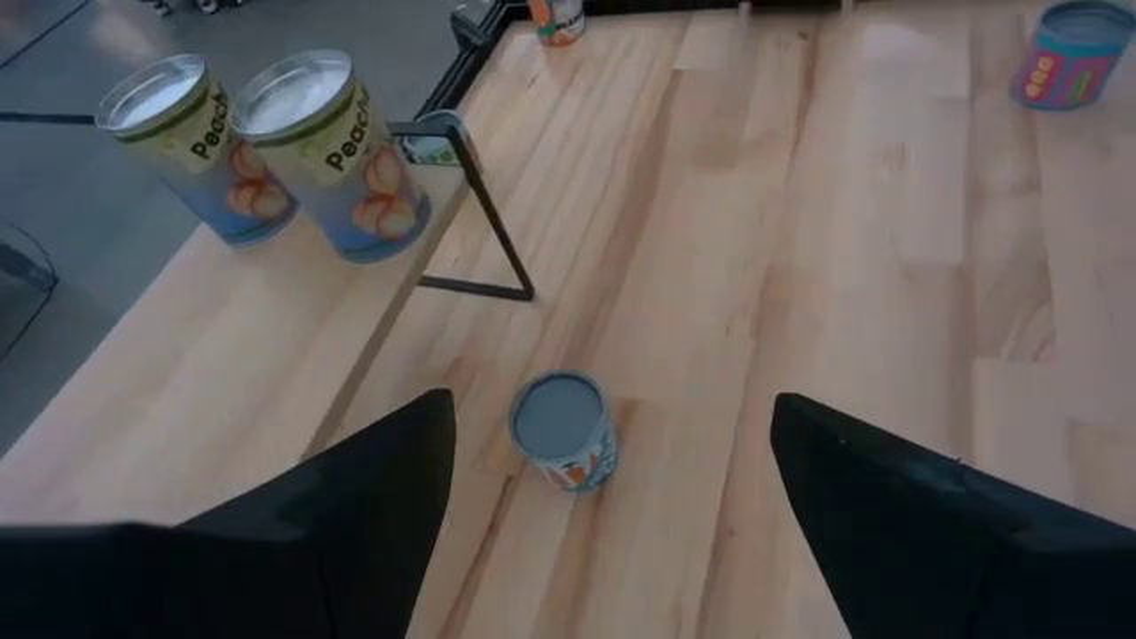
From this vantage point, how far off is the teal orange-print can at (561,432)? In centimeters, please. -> 35.9
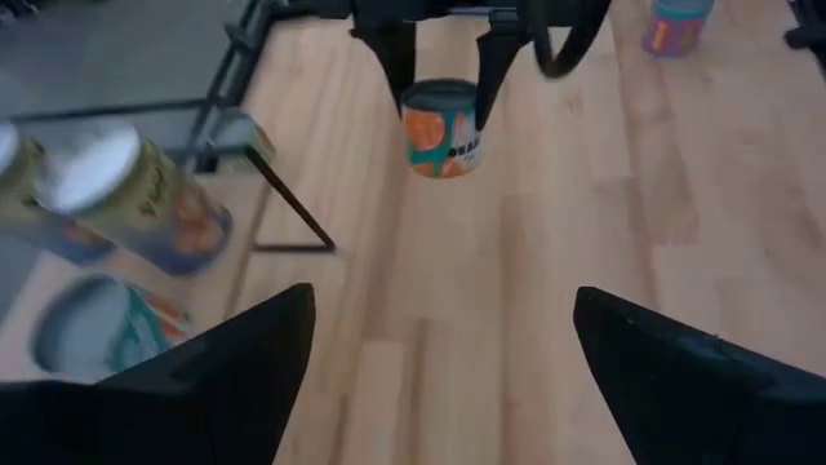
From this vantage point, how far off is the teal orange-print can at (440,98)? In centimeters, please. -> 30.7
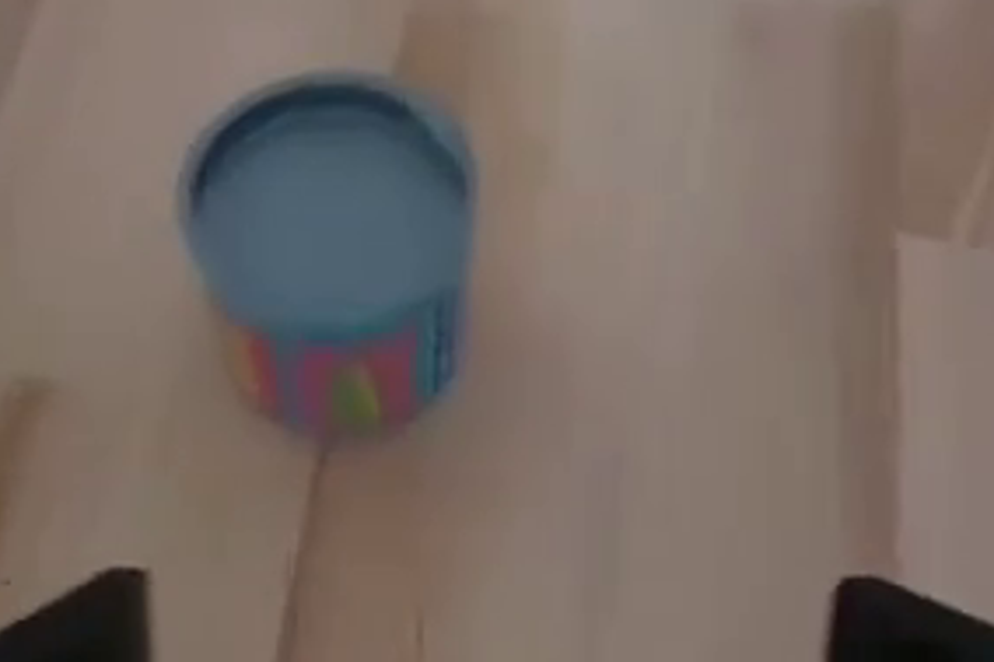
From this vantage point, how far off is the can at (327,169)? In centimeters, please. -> 24.5
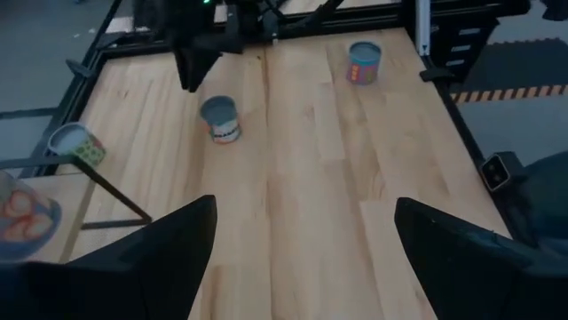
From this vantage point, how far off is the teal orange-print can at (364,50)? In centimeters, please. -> 55.8
